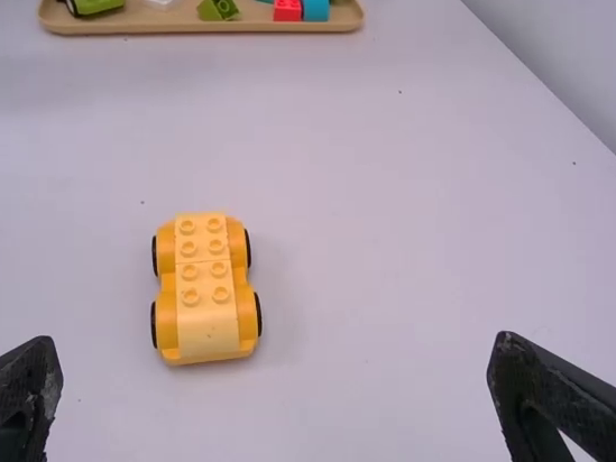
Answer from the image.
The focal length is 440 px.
<question>How long is the yellow car, measured along its longest visible side? Roughly is fine.</question>
<answer>around 9 cm</answer>
<question>Depth reading at the yellow car? Roughly is fine.</question>
<answer>around 23 cm</answer>
<question>Find the distance between the tan tray and the camera. Roughly is fine.</question>
<answer>around 51 cm</answer>
<question>Please work out how wide the yellow car is. Roughly is fine.</question>
<answer>around 5 cm</answer>
